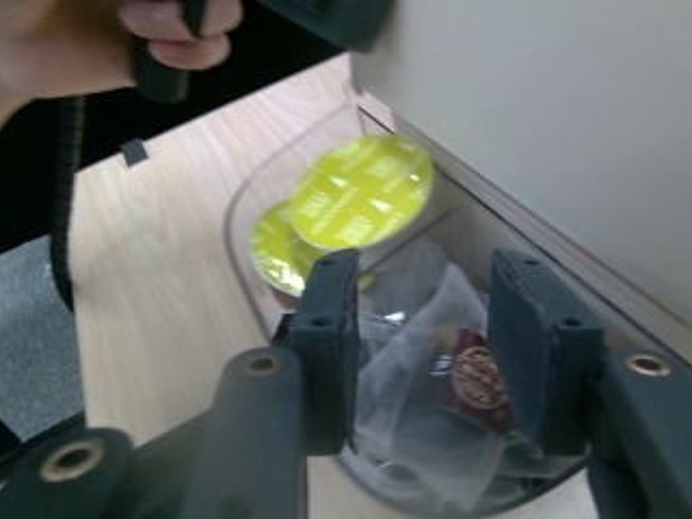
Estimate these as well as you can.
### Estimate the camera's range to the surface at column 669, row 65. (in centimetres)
Close to 7.8 centimetres.

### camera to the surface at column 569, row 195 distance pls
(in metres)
Roughly 0.110 metres from the viewpoint.

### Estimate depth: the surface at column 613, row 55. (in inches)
Depth: 3.4 inches.

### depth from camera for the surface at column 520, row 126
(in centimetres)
Looks like 11.7 centimetres.

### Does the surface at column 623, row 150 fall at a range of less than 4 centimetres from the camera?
no

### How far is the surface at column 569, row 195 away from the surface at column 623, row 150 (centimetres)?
1.9 centimetres

